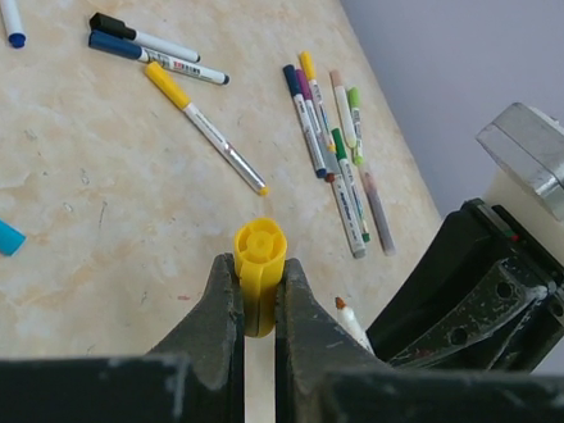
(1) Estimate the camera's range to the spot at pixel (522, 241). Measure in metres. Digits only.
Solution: 0.24
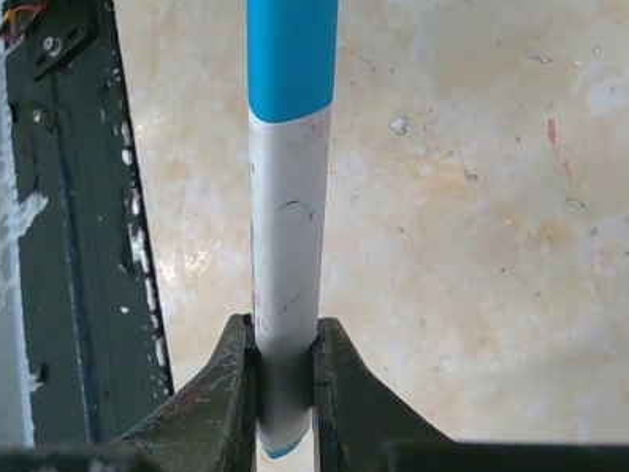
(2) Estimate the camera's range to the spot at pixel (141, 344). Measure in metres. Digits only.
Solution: 0.35
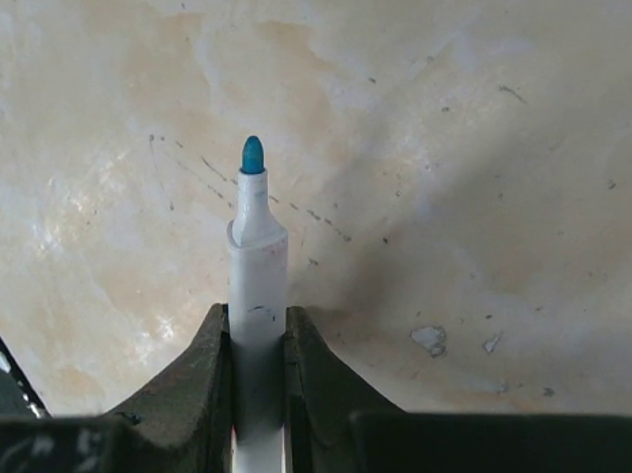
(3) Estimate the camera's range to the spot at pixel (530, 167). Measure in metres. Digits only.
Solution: 0.12
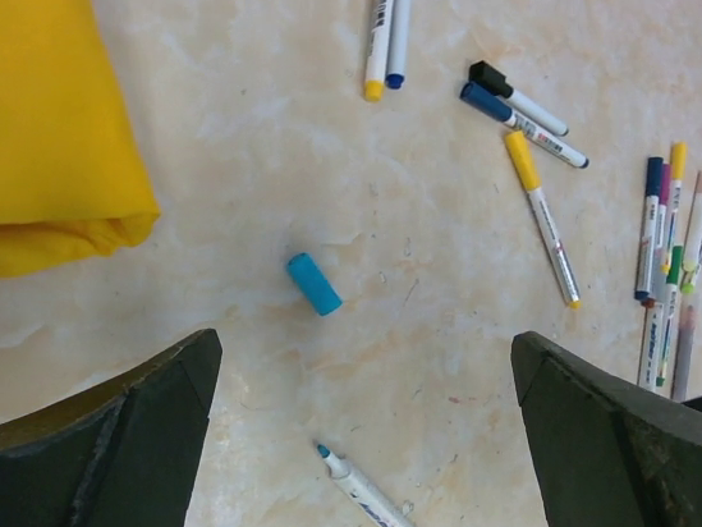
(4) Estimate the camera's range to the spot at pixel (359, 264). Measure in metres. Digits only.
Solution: 0.26
